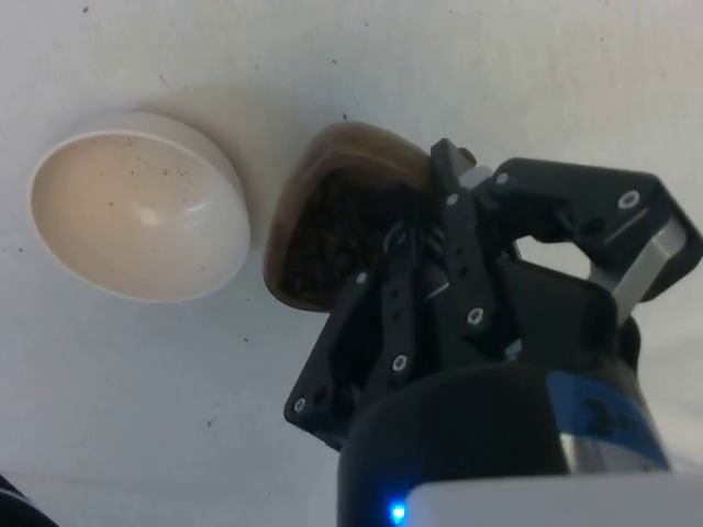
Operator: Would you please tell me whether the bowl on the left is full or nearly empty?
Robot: Nearly empty, with a few specks
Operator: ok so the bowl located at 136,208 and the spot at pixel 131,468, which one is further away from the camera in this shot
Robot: spot at pixel 131,468
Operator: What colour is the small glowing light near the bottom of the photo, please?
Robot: The small glowing light is blue.
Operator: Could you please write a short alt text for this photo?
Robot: A robot gripper reaches over a container of dark pieces beside a pale bowl on a light surface.
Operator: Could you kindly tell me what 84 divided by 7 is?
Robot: 12
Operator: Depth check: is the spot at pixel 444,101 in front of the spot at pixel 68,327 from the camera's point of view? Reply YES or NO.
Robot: YES.
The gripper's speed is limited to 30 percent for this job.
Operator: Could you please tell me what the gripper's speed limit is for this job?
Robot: 30 percent
